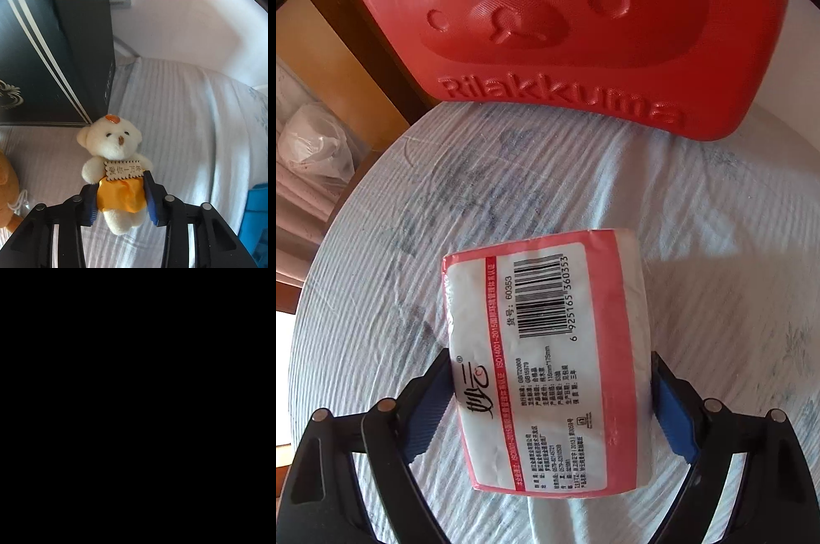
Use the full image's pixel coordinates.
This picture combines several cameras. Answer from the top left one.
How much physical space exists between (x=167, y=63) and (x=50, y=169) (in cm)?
23.5

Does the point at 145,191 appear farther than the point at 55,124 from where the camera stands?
No

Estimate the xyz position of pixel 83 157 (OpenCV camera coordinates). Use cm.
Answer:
(-5.8, 2.7, 13.7)

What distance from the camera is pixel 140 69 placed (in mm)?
182

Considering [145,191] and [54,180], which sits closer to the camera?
[145,191]

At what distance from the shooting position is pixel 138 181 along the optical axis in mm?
101

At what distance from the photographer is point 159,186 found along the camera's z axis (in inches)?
3.61

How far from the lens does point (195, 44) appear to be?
135 millimetres

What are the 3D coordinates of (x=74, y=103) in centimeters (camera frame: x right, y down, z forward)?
(-5.1, -2.7, 9.9)

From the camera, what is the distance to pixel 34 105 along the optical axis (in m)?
0.098

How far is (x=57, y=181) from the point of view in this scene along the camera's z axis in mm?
125

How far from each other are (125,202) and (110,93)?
137 millimetres

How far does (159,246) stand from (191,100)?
0.198 meters

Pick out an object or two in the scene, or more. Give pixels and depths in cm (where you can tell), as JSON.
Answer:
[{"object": "small white teddy bear", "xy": [113, 144], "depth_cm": 10.5}, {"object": "dark gift box", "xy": [43, 61], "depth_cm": 5.3}, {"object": "blue bin", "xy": [266, 216]}]

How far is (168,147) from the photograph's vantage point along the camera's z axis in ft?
0.470

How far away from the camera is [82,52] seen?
2.68 inches

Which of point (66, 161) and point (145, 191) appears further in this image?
point (66, 161)

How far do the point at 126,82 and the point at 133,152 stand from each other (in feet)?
0.363
